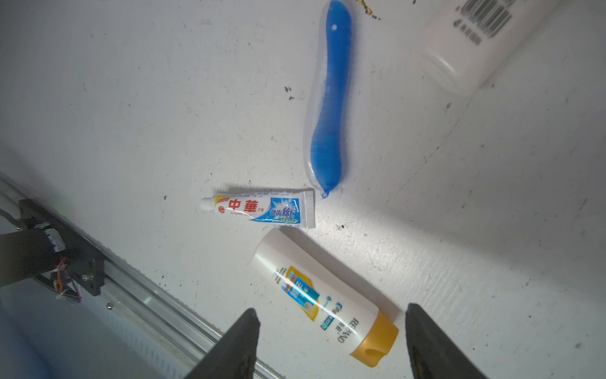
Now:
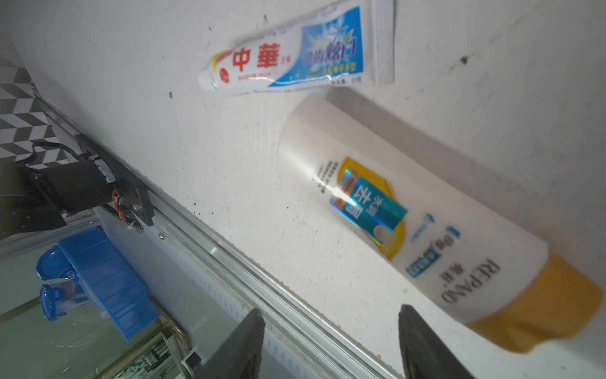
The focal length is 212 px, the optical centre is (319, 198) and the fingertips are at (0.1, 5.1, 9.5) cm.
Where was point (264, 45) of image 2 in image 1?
[249, 200]
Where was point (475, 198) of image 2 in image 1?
[352, 286]
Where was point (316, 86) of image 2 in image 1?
[276, 224]
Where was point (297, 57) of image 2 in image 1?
[267, 210]
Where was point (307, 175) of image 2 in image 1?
[270, 270]
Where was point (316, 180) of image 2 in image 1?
[276, 273]
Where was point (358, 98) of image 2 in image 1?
[298, 231]
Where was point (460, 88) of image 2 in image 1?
[342, 236]
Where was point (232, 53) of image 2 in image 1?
[229, 200]
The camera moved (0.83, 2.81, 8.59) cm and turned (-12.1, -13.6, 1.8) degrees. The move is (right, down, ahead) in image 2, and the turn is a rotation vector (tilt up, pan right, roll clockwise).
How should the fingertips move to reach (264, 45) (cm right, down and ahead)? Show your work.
Same point in image 1: (249, 200)
Lens distortion: small
With the camera's turn undone = (249, 200) rotated by (12.1, 13.6, -1.8) degrees = (300, 157)
Shift in y = 157 - 45 = 112 px
Pixels from centre = 157 - 198 = -41 px
Depth = (focal length · move down - pixels from centre · move ahead) / shift = (212 · 2.81 - (-41) · 8.59) / 112 = (595.72 - (-352.19)) / 112 = 947.91 / 112 = 8.5 cm
Right of the camera ≈ -2.2 cm
Down from the camera ≈ -5.7 cm
Offset = (right, down, depth) - fingertips = (-2.2, -5.7, 8.5) - (0.1, 5.1, 9.5) = (-2.3, -10.8, -1.0) cm
Would the fingertips close on that exact spot? no
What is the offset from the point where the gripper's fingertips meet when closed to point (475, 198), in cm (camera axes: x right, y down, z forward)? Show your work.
Same point in image 1: (352, 286)
Lens distortion: small
With the camera's turn undone = (352, 286) rotated by (12.1, 13.6, -1.8) degrees = (405, 239)
Shift in x = 405 - 475 = -70 px
Pixels from centre = 405 - 319 = 86 px
Depth = (focal length · move right - pixels from centre · move ahead) / shift = (212 · 0.83 - 86 · 8.59) / (-70) = (175.96 - 738.74) / (-70) = -562.78 / (-70) = 8.0 cm
Right of the camera = (x - centre x) · depth / focal length = (475 - 319) · 8.0 / 212 = 5.9 cm
Down from the camera = (y - centre y) · depth / focal length = (198 - 198) · 8.0 / 212 = 0.0 cm
Offset = (right, down, depth) - fingertips = (5.9, 0.0, 8.0) - (0.1, 5.1, 9.5) = (5.8, -5.1, -1.5) cm
Would the fingertips close on that exact spot? no
